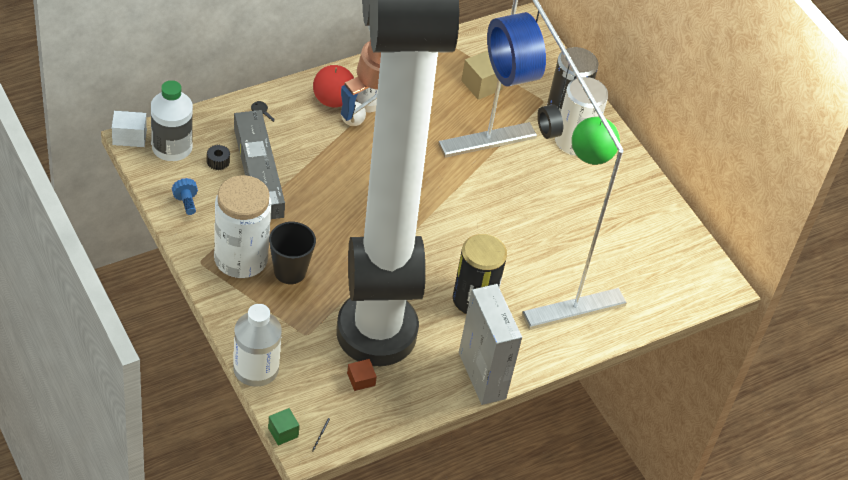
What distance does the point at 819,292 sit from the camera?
3526 mm

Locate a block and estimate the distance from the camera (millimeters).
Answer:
(283, 426), 2349 millimeters

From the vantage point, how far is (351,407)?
2.418 meters

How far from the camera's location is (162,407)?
318.3 centimetres

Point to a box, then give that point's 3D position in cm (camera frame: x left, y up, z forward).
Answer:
(259, 156), at (25.4, 12.9, 264.4)

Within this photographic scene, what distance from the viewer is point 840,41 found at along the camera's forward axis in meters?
2.289

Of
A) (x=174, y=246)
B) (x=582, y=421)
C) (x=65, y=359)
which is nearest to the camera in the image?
(x=65, y=359)

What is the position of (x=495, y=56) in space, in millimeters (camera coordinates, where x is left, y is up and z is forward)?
(-106, 271, 2527)

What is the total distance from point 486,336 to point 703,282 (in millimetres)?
442

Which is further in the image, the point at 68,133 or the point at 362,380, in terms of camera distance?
the point at 68,133

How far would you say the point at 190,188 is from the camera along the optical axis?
2.602 m

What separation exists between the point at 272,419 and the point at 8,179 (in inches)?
19.16

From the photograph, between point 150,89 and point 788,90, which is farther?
point 150,89

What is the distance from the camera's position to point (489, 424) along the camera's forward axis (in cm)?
323.7

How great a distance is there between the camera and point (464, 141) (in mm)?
2743

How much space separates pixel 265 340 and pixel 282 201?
1.022 feet

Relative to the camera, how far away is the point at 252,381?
7.917 ft

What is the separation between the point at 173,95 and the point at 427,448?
37.15 inches

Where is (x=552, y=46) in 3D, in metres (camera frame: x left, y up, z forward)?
(-0.219, 0.331, 2.919)
